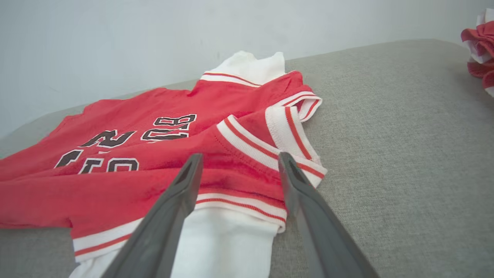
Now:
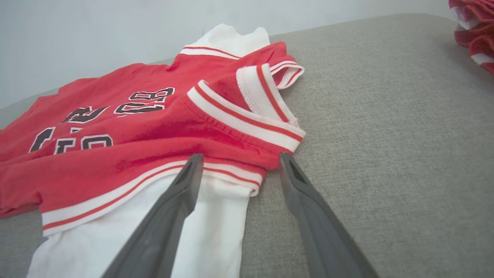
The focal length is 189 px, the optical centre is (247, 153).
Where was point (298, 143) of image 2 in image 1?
[320, 179]
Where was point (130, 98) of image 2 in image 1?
[155, 123]
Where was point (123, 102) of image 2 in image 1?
[148, 127]
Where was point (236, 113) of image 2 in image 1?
[262, 148]
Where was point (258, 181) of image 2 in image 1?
[284, 217]
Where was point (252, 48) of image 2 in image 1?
[269, 75]
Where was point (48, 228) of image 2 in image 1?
[80, 254]
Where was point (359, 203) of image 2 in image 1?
[381, 242]
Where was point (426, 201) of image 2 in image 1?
[446, 241]
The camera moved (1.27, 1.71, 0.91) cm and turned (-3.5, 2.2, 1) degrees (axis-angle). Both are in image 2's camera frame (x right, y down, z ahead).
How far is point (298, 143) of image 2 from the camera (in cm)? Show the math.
Same point in image 1: (320, 179)
Lens distortion: small
Without the rotation = (320, 179) rotated by (3.5, -2.2, -1) degrees = (312, 166)
Disparity in y = 166 - 143 = 23 px
Pixels from centre = 166 - 153 = 13 px
Depth = (focal length * move down - pixels from centre * move ahead) / disparity = (189 * 1.71 - 13 * 0.91) / 23 = (323.19 - 11.83) / 23 = 311.36 / 23 = 13.5 cm
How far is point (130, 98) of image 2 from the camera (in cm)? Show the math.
Same point in image 1: (155, 123)
Lens distortion: small
Without the rotation = (155, 123) rotated by (3.5, -2.2, -1) degrees = (144, 112)
Disparity in x = 144 - 130 = 14 px
Pixels from centre = 144 - 247 = -103 px
Depth = (focal length * move right - pixels from centre * move ahead) / disparity = (189 * 1.27 - (-103) * 0.91) / 14 = (240.03 - (-93.73)) / 14 = 333.76 / 14 = 23.8 cm
